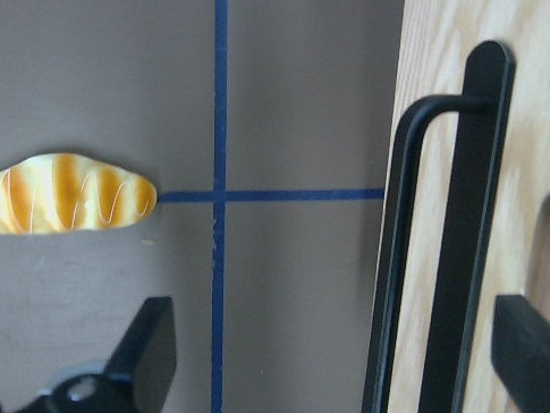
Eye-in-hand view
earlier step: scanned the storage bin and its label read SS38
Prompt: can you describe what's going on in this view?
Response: a gripper with dark jaws is over a grey surface marked with crossing blue lines. a yellow and orange bread-like item sits on the left, and on the right there's a black handle on a light wooden panel.

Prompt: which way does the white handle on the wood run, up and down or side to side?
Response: it's black, not white, and runs roughly up and down

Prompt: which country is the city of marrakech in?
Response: marrakech is in morocco.

Prompt: How far apart are pixel 132,353 and the handle at 442,274 in real space, point to point, in cm? Format: JSON
Response: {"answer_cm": 14.7}

Prompt: From where this photo was taken, how far away is the handle at 442,274, in cm? Format: JSON
Response: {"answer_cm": 22.3}

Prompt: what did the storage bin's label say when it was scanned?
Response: SS38

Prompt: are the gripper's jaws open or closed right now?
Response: open, jaws wide apart

